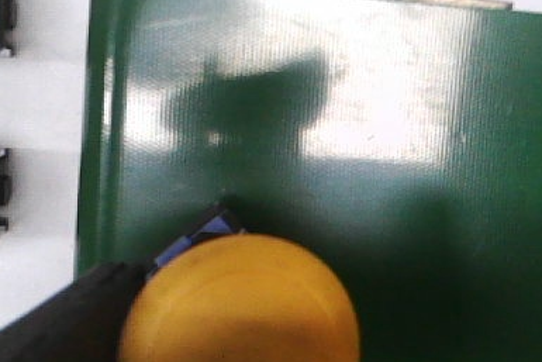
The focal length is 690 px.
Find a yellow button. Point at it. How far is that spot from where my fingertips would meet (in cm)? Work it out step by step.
Where the fingertips would meet: pixel (370, 346), depth ≈ 11.6 cm
Yellow button: pixel (238, 354), depth ≈ 9.9 cm
Forward = object depth − fingertip depth = 9.9 − 11.6 = -1.7 cm
Right of the fingertips ≈ -1.9 cm
Down from the fingertips ≈ -0.4 cm
Total distance = √(forward² + right² + down²) = √((-1.7)² + (-1.9)² + (-0.4)²) = 2.6 cm
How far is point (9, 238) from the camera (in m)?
0.243
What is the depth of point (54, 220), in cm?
24.5
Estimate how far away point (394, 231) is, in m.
0.192
